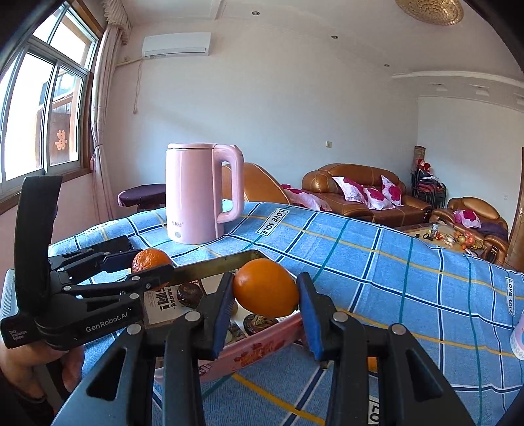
With y pointing up, when moving the mouse from the small orange fruit at 264,287 to the pink kettle at 193,166, is the vertical offset positive or negative?
Answer: Positive
Is it correct to say that the small orange fruit at 264,287 sits nearer to the camera than the pink kettle at 193,166?
Answer: Yes
Treated as a south-up map, would the pink kettle at 193,166 lie to the north of the small orange fruit at 264,287?
Answer: No
